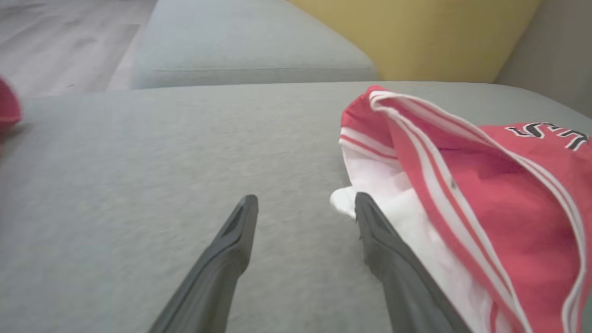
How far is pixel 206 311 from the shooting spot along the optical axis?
0.060 meters

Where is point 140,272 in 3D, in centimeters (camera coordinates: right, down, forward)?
(-8.6, 5.8, 13.4)

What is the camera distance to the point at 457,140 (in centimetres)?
15.4

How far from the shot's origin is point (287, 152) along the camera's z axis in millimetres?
222

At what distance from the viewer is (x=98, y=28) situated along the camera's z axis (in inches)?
67.58

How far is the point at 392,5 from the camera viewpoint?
1.970 ft

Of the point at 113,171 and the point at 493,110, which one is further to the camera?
the point at 493,110

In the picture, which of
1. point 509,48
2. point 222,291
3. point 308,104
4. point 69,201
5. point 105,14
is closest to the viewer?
point 222,291

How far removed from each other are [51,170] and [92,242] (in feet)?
0.290

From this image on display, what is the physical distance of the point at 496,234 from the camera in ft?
0.414

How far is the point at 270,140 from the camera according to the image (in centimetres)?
23.4

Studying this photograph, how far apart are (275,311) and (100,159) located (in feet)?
0.596

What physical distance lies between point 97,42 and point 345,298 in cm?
201.6

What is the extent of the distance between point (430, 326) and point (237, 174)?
0.164m

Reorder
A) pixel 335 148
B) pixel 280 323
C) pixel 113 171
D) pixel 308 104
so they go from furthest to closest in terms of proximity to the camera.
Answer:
1. pixel 308 104
2. pixel 335 148
3. pixel 113 171
4. pixel 280 323

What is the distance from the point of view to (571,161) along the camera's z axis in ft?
0.441

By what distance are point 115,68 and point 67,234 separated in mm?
1429

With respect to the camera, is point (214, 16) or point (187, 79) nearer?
point (187, 79)

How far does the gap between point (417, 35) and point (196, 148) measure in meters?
0.563

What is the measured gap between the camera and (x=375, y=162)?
0.183m

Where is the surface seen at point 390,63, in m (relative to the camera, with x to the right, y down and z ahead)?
(0.242, -0.263, 0.630)

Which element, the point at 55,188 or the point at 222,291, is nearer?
the point at 222,291

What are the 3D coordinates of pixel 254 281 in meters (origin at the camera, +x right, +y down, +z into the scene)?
(-0.023, 0.064, 0.135)
